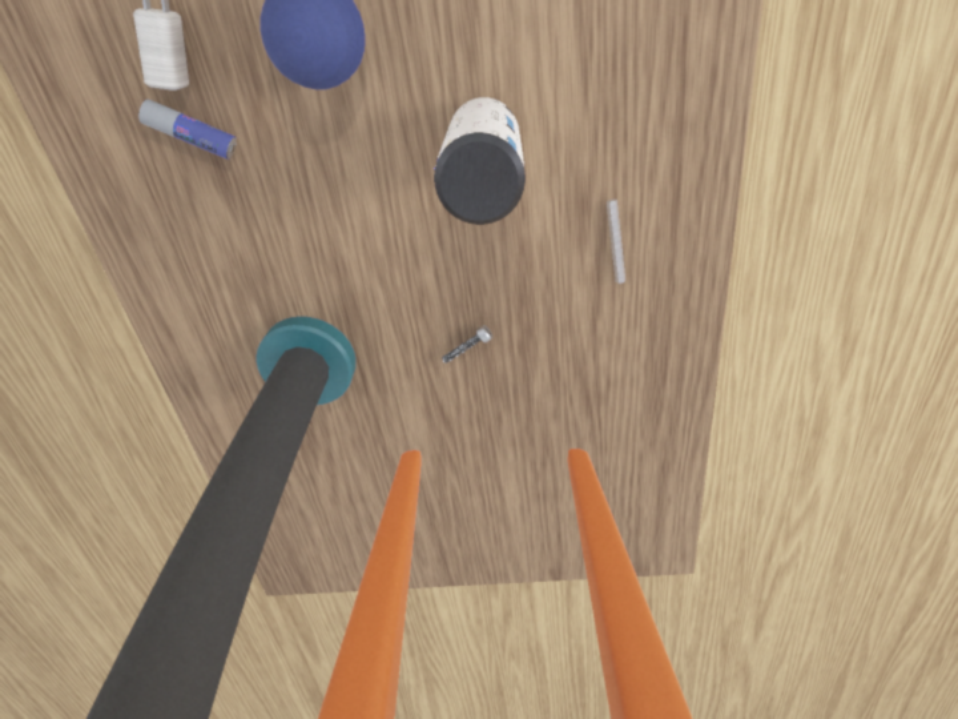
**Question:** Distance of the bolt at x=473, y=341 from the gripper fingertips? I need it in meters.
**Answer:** 0.385 meters

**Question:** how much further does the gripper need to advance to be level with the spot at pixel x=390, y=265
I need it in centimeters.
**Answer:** 35.6 centimeters

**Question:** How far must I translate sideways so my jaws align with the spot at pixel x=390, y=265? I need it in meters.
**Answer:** 0.080 meters to the left

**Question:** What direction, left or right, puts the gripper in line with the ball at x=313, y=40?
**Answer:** left

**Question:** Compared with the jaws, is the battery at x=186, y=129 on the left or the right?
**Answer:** left

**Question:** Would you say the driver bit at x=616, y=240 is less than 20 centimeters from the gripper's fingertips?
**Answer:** no

